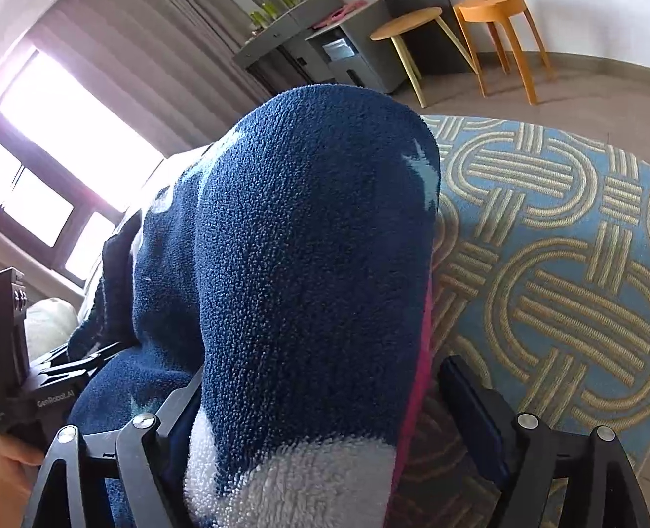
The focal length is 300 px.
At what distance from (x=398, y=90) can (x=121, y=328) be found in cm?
185.3

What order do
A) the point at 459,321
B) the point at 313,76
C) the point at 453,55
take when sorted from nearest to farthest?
the point at 459,321 < the point at 453,55 < the point at 313,76

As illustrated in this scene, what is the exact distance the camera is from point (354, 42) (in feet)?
4.269

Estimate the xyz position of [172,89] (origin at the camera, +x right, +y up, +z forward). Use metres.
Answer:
(-1.151, 1.322, 1.812)

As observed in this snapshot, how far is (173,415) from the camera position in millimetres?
74

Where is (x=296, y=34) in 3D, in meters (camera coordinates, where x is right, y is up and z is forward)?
(-0.184, 1.383, 1.446)

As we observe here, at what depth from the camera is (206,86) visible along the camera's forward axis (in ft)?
6.427

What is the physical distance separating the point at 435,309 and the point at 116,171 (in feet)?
8.521

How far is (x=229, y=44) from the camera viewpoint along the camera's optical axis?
1.934m

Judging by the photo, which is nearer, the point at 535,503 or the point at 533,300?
the point at 535,503

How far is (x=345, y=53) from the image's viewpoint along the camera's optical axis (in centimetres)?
142.1

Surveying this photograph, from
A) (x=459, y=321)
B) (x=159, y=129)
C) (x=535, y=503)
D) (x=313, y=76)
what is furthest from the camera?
(x=313, y=76)

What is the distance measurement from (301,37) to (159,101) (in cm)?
112.5

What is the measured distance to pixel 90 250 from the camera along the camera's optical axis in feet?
6.484

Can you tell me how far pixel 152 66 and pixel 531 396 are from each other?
2.583 meters

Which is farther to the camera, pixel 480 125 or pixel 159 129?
pixel 159 129

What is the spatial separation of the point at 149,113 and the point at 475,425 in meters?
2.456

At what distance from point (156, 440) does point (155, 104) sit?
2435mm

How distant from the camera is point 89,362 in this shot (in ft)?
0.510

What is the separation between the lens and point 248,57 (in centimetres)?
190.6

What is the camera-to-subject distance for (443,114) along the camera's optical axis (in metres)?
1.203

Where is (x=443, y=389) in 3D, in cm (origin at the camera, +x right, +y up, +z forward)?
(4.3, -4.6, 9.9)

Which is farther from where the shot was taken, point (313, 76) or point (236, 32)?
point (313, 76)
